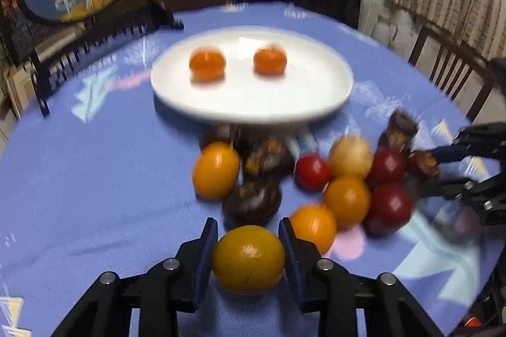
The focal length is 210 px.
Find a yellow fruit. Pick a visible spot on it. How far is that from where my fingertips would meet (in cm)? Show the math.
Where the fingertips would meet: pixel (247, 227), depth: about 13.1 cm
Yellow fruit: pixel (218, 166), depth: about 14.7 cm
Forward = object depth - fingertip depth = 14.7 - 13.1 = 1.6 cm
Right of the fingertips: about -2.0 cm
Down from the fingertips: about -3.8 cm
Straight-line distance = sqrt(forward^2 + right^2 + down^2) = sqrt(1.6^2 + (-2.0)^2 + (-3.8)^2) = 4.6 cm
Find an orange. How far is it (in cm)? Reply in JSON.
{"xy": [249, 257], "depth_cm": 8.7}
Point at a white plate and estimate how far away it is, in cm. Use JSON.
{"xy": [315, 86], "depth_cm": 25.2}
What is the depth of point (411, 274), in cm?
11.7
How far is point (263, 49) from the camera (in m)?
0.240
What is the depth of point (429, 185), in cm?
13.6
